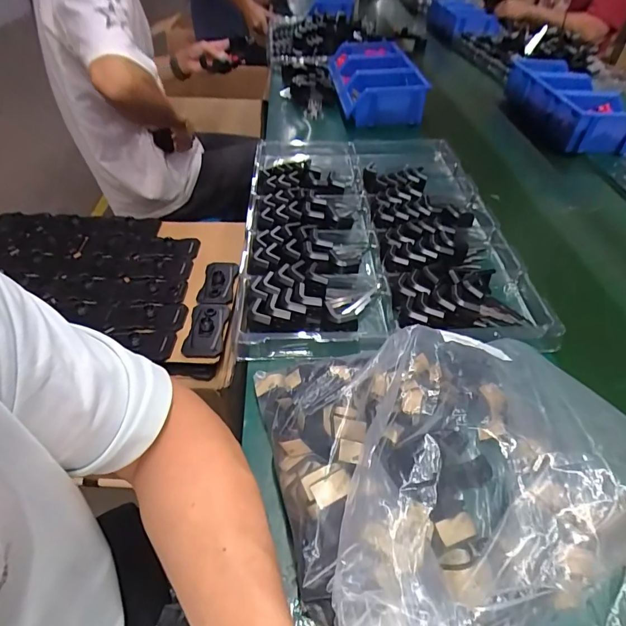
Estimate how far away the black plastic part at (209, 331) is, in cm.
63.4
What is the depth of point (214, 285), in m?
0.699
